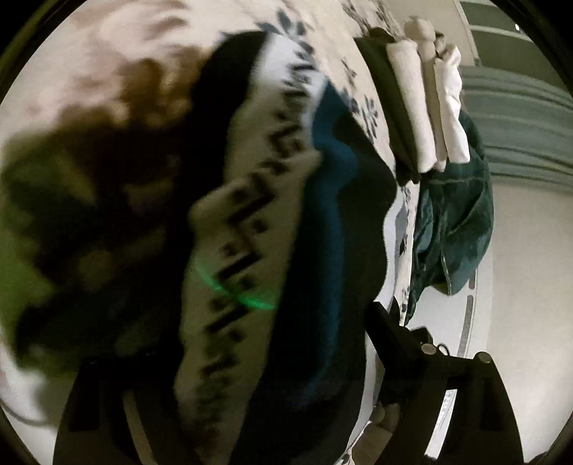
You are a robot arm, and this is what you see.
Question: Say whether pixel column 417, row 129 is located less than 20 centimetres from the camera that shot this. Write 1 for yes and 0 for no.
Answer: 0

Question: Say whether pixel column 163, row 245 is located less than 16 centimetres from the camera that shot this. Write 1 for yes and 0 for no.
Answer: 1

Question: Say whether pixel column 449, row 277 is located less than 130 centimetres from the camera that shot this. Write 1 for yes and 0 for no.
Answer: 1

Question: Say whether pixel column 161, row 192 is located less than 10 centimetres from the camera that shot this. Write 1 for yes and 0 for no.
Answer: 1

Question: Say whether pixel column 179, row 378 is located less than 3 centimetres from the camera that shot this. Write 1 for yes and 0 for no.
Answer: 0

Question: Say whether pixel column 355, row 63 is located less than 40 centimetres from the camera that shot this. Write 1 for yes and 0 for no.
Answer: 1

